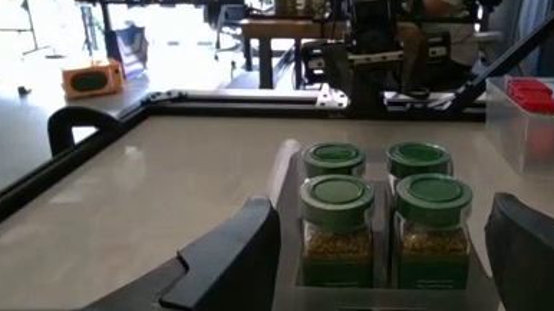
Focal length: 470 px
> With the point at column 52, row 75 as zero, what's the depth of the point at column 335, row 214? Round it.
-11 ft
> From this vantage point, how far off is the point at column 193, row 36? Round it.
12 ft
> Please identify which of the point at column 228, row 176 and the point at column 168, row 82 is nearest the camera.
the point at column 228, row 176
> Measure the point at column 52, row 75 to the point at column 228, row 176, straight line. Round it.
12 ft
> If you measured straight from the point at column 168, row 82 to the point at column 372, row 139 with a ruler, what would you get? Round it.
8 ft
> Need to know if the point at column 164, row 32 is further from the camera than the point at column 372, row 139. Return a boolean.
true
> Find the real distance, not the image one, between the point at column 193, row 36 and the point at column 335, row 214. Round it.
12 ft
